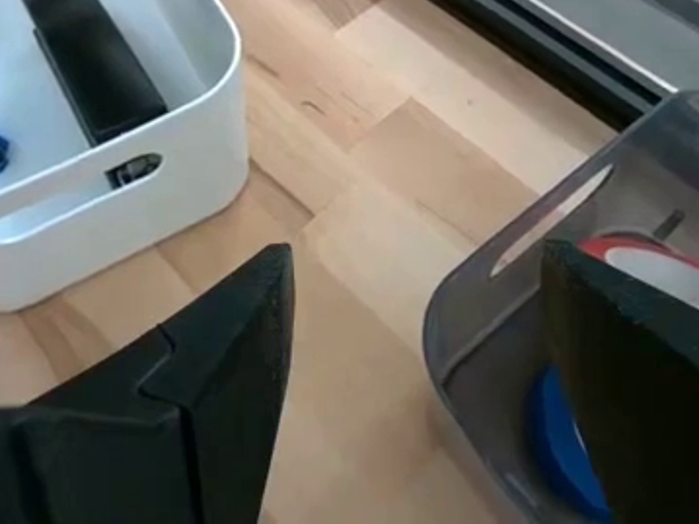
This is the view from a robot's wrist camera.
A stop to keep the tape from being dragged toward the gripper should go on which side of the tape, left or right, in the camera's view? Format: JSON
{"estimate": "left"}
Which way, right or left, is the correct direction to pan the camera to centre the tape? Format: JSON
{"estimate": "right"}
